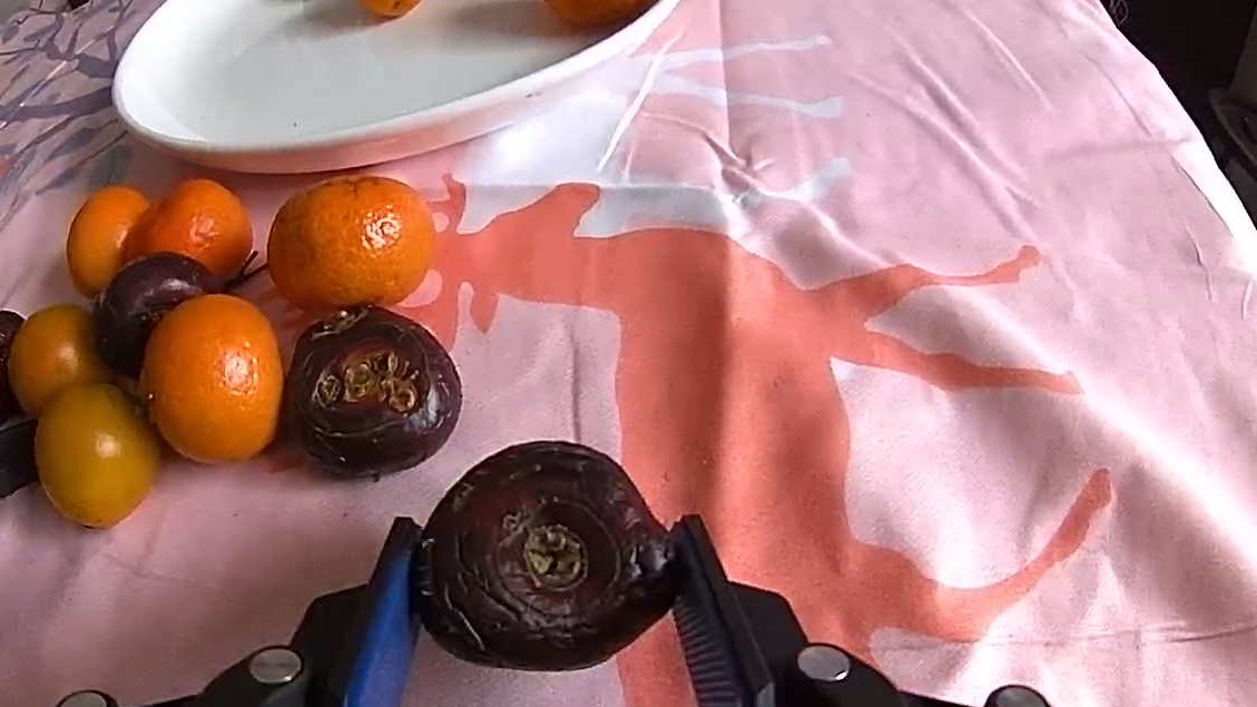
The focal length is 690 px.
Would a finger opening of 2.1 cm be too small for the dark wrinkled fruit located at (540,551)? yes
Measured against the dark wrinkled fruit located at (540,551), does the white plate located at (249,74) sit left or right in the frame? left
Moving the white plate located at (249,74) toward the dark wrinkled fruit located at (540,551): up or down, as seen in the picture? down
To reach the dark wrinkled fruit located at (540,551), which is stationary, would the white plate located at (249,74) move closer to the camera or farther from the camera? closer
